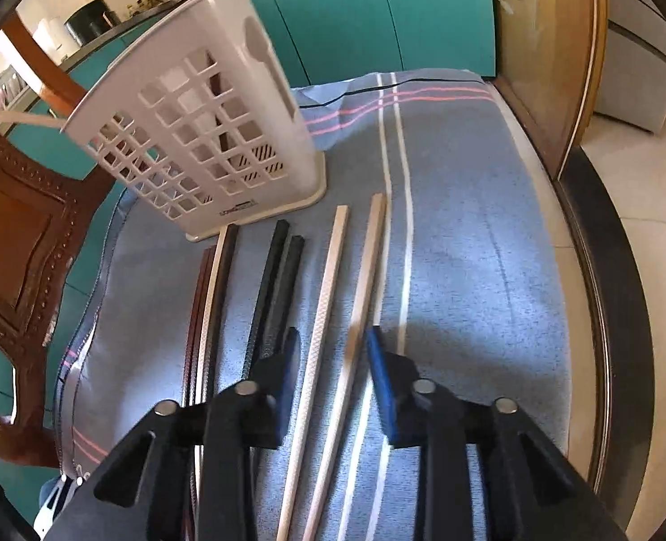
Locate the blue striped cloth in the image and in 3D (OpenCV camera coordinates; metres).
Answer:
(466,208), at (0.075, -0.035, 0.140)

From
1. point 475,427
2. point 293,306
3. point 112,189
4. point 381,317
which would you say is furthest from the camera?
point 112,189

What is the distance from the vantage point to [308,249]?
17.2 cm

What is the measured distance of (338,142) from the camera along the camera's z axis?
20.9cm

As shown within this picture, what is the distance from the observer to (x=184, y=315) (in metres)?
0.183

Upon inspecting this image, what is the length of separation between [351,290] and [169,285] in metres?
0.157

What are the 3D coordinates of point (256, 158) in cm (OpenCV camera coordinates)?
(-4.7, -6.8, 15.4)

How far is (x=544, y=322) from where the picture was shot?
9.9cm

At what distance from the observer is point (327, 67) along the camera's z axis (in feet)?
3.142

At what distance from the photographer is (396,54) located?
854 millimetres

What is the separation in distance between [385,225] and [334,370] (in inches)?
3.38

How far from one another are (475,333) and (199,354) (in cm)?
16.2

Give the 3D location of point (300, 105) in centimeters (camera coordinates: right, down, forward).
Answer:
(-3.2, -16.1, 23.6)

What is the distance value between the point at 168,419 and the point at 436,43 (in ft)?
4.148

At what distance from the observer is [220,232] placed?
0.202 metres

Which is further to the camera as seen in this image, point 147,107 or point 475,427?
point 147,107

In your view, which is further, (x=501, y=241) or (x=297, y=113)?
(x=297, y=113)

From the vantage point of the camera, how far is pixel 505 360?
101 mm
